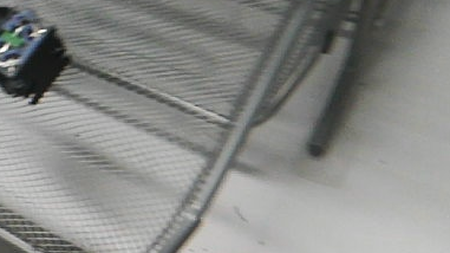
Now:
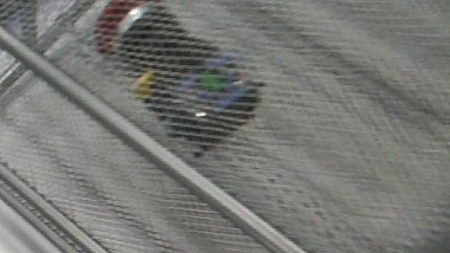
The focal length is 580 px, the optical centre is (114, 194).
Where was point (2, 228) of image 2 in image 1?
hidden
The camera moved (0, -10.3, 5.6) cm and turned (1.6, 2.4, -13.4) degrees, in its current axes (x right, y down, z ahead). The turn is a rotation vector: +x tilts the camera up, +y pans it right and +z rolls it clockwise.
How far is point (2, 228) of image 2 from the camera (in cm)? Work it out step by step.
In image 1: hidden, so can't triangulate
Depth ≈ 35.1 cm
